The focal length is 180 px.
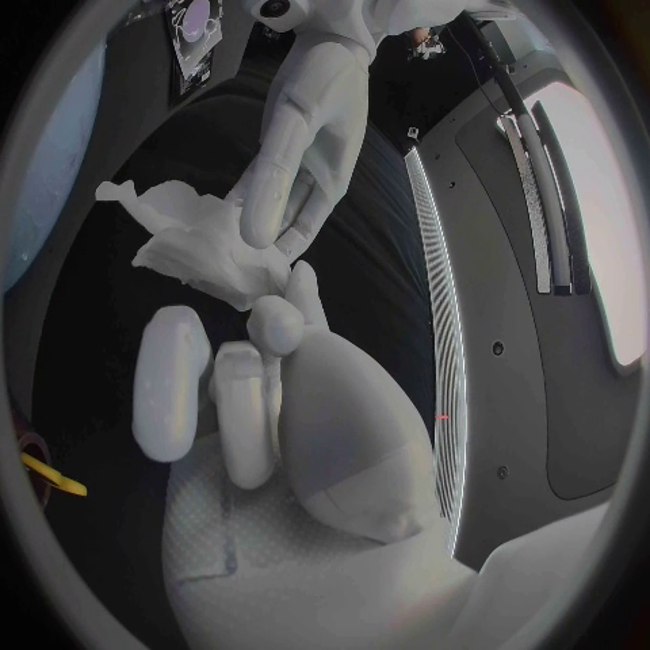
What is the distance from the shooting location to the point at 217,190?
1.836 feet

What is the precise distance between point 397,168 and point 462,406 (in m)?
2.110

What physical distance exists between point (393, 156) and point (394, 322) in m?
1.942

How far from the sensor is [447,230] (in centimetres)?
136.9

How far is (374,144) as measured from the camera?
1.558 meters

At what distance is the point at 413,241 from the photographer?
146.5 centimetres

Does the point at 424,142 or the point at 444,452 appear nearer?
the point at 444,452

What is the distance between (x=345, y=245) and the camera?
0.919 metres

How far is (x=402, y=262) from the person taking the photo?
1.247 m

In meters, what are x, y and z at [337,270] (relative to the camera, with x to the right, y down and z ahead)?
(0.086, -0.208, 0.846)

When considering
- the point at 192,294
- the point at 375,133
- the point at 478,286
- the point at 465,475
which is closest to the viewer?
the point at 192,294

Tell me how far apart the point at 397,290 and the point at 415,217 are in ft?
3.418

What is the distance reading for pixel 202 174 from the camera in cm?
53.1

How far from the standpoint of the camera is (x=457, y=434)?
93.1 centimetres

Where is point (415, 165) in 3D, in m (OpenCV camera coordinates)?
(1.285, -1.719, 1.900)

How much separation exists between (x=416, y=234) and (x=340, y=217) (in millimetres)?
1050

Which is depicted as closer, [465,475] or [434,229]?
[465,475]

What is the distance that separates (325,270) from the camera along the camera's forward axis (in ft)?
2.637

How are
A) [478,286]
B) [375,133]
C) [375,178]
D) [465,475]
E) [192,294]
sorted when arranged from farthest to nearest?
[375,133], [375,178], [478,286], [465,475], [192,294]

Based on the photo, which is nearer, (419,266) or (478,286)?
(478,286)

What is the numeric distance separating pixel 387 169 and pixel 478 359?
5.414 ft

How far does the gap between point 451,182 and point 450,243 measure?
2.115 ft

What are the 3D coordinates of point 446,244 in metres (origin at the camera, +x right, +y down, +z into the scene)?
(1.151, -0.587, 1.362)
